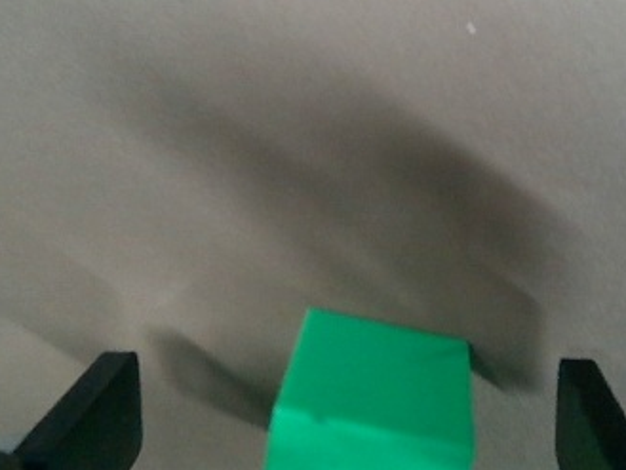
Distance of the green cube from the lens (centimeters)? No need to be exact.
11 centimeters.
